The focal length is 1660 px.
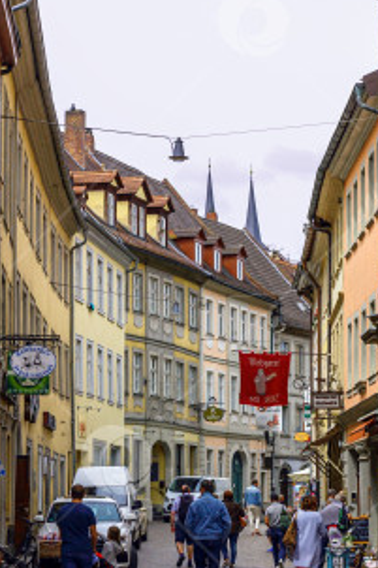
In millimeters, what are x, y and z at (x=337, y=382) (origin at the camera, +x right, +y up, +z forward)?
(4694, -3119, 52270)

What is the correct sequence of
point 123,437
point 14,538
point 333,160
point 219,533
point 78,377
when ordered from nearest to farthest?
1. point 219,533
2. point 14,538
3. point 333,160
4. point 78,377
5. point 123,437

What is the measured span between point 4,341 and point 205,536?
9308mm

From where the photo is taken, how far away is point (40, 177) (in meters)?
46.2

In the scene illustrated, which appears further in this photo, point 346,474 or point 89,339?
point 89,339

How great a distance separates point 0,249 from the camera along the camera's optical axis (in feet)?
109

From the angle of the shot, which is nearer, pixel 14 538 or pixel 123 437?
pixel 14 538

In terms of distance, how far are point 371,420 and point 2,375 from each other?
10.0 m

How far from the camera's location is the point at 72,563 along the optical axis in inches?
833

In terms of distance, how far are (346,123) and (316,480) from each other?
71.1 ft

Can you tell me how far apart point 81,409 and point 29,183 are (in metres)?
18.3

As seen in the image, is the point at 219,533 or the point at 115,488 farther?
the point at 115,488

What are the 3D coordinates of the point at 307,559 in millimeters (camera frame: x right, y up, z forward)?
(1750, -4071, 24368)

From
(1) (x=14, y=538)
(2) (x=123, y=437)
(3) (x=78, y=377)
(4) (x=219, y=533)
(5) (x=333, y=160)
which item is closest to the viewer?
(4) (x=219, y=533)

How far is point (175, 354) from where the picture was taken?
7740cm

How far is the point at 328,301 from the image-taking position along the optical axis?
56.0 metres

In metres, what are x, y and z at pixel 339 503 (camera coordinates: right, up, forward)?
(3.06, -4.46, 33.58)

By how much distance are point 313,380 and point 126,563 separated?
108ft

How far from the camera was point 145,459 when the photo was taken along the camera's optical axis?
73075 mm

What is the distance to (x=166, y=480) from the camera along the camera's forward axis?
76262mm

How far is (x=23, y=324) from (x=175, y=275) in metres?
38.0

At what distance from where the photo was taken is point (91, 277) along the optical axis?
60984 mm

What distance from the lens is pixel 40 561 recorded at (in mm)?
26632
